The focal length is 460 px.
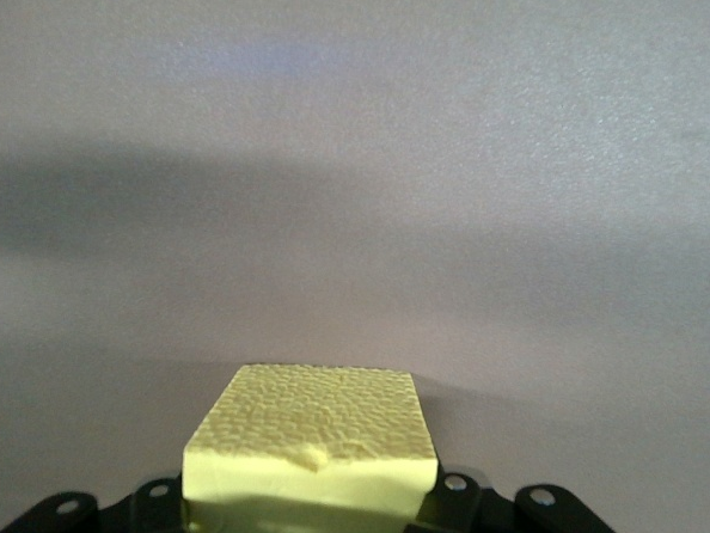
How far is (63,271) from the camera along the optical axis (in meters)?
0.153

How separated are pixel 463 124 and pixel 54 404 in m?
0.172

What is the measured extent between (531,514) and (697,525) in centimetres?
12.4

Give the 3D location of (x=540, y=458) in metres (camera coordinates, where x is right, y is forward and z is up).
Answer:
(0.068, 0.168, -0.070)

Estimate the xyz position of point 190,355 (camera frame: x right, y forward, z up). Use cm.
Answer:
(-5.7, 16.0, -3.1)

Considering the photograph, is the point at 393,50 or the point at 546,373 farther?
the point at 546,373

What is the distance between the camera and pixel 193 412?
165mm

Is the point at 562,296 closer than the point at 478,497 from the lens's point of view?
No

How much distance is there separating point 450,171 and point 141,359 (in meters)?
0.122

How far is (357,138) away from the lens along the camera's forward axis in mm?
142

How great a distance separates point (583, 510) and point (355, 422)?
0.055 m

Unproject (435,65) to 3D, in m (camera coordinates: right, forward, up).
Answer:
(0.024, 0.137, 0.060)

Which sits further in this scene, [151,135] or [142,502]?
[151,135]

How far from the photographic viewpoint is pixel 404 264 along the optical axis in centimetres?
15.1

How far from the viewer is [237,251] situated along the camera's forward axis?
0.151 m

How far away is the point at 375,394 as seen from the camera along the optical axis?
0.449ft

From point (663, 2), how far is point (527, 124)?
4.9 cm

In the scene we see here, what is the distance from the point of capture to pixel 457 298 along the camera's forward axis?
0.502 ft

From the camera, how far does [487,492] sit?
0.116 meters

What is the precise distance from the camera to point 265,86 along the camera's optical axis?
13.8 centimetres

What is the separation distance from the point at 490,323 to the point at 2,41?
6.86 inches
